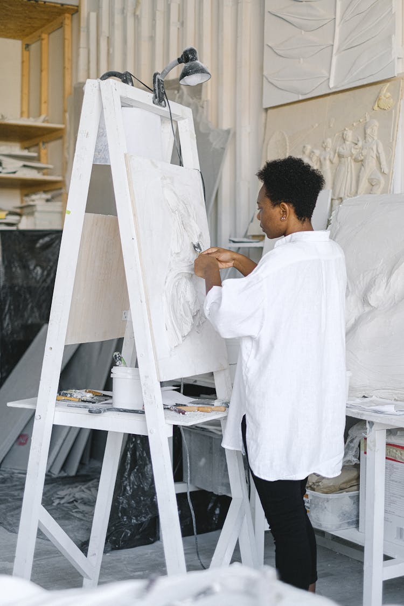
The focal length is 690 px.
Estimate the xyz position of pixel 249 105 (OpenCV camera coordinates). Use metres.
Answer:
(0.25, -1.05, 3.68)

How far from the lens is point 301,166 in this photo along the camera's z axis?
2057 mm

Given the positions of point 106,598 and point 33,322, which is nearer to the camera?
point 106,598

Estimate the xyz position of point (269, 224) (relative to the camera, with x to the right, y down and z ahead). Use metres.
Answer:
(0.20, -0.23, 2.08)

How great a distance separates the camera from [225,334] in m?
1.95

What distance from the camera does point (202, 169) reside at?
3.85 metres

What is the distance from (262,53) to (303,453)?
2409 mm

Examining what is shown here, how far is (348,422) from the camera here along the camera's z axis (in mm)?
2918

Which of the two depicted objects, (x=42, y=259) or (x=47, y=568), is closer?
(x=47, y=568)

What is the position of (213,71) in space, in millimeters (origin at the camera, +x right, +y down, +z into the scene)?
(62, -1308, 3910)

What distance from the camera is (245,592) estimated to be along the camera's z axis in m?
0.90

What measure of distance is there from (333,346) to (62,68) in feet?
13.3

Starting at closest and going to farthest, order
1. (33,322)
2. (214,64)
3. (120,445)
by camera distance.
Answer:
(120,445) → (214,64) → (33,322)

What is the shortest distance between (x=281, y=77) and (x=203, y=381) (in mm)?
1540

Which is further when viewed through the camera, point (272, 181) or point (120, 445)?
point (120, 445)

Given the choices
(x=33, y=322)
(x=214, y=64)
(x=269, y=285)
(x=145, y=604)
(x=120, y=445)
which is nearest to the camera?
(x=145, y=604)

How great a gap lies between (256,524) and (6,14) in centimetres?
417

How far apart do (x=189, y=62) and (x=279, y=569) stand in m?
1.61

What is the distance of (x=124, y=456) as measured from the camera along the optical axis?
310 centimetres

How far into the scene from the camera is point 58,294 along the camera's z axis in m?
2.12

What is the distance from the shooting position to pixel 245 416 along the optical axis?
2.01 m

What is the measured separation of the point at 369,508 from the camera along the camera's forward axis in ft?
7.16

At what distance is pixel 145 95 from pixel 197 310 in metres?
0.72
